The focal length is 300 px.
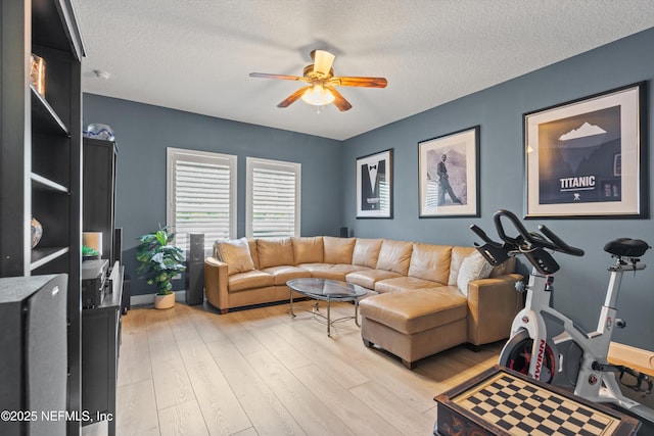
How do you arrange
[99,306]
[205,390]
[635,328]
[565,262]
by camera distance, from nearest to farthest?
[99,306] → [205,390] → [635,328] → [565,262]

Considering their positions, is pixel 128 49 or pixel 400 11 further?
pixel 128 49

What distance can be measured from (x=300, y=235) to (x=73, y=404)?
4.24 m

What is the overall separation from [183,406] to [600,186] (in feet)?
12.4

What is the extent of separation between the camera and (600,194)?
2705 mm

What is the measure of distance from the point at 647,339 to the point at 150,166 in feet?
18.7

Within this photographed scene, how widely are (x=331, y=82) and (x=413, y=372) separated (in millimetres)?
2596

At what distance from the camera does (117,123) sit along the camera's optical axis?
402 cm

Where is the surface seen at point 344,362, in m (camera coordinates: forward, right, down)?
(2.52, 0.15, 1.22)

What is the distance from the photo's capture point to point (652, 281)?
243 centimetres

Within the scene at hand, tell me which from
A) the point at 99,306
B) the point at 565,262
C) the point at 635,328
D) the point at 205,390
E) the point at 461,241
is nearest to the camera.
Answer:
the point at 99,306

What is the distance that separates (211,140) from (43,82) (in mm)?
3395

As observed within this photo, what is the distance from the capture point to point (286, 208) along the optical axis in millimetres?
5453

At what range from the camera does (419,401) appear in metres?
1.98

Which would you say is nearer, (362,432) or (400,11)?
(362,432)

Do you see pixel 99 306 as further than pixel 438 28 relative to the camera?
No

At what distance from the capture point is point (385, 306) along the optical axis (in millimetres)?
2641

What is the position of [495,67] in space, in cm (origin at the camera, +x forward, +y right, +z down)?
(311, 175, -156)

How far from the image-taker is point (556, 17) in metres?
2.32

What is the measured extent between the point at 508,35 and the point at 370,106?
1.91 m

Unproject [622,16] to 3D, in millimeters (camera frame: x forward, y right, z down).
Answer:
(2309, 2282, -1553)

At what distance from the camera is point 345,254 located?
5125 mm

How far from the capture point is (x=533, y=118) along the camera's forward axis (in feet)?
10.4
